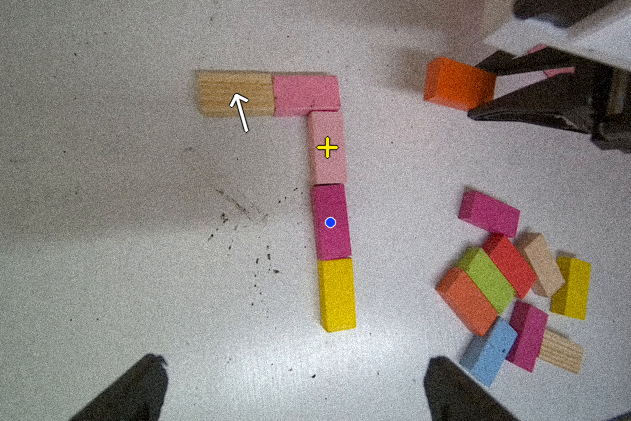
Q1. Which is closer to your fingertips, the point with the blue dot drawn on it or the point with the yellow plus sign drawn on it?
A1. The jaws are nearer to one of the point with the blue dot drawn on it and the point with the yellow plus sign drawn on it, namely the point with the blue dot drawn on it.

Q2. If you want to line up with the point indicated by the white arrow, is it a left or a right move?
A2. Relative to my fingers, the point indicated by the white arrow is on my left.

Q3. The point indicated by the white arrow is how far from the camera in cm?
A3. The camera sees the point indicated by the white arrow at a depth of 22.4 cm.

